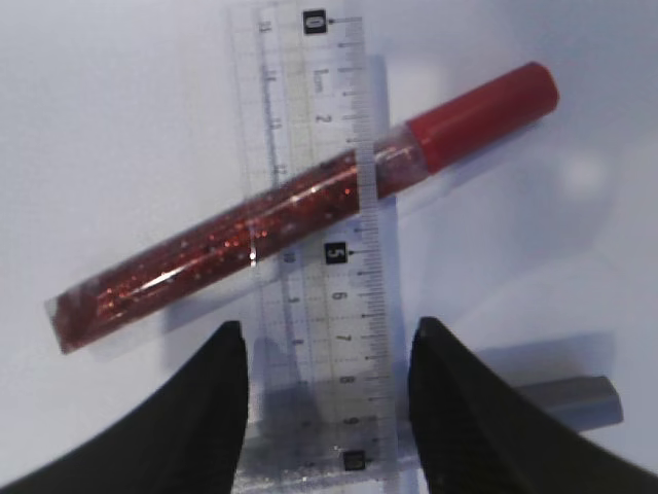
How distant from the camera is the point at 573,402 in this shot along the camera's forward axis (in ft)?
0.405

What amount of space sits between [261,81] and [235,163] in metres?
0.021

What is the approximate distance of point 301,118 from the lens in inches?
4.87

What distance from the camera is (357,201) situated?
0.121 metres

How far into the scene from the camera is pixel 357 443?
12.5cm

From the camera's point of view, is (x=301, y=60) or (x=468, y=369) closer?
(x=468, y=369)

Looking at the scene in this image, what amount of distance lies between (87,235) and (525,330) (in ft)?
0.387

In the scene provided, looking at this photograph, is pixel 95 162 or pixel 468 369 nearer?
pixel 468 369

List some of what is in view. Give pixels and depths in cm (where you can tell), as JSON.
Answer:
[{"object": "clear ruler", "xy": [323, 257]}, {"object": "red glitter glue tube", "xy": [267, 221], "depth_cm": 12.1}, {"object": "grey glue tube", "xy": [576, 398], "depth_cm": 12.4}]

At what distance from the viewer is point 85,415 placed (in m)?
0.139

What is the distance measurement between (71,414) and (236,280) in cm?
5.9

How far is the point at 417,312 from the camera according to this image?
13.4cm

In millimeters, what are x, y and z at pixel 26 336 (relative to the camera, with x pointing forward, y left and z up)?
(137, 82, -29)

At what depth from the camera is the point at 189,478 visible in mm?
74

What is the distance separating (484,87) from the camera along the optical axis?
0.119 metres

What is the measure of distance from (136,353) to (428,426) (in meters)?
0.080

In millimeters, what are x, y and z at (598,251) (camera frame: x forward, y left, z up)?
(131, -69, -6)
